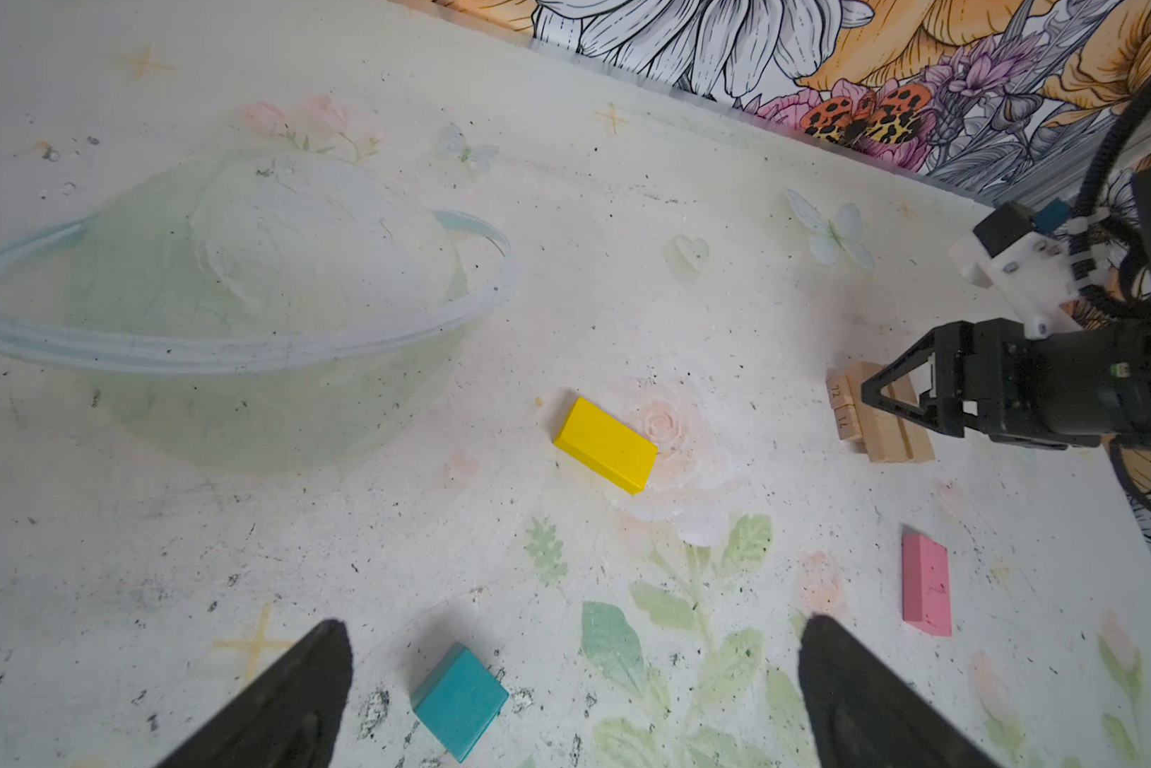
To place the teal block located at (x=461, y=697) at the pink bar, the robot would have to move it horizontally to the right in the image.
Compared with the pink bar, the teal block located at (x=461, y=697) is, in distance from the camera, closer.
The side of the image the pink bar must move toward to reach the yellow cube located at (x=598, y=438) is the left.
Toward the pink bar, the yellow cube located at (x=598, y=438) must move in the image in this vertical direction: down.
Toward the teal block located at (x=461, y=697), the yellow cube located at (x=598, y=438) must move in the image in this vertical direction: down.
